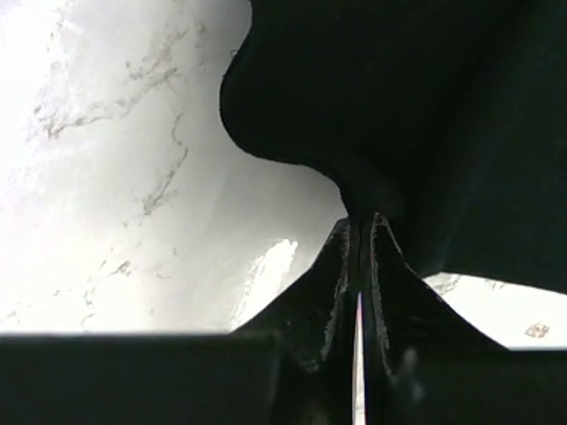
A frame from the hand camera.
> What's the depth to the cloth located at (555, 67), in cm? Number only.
18.2
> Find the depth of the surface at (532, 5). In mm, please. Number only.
172
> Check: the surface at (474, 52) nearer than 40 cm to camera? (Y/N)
Y
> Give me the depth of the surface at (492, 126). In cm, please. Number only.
17.9
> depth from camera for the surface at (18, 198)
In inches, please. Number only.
6.4
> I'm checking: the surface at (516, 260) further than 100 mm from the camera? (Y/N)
Y
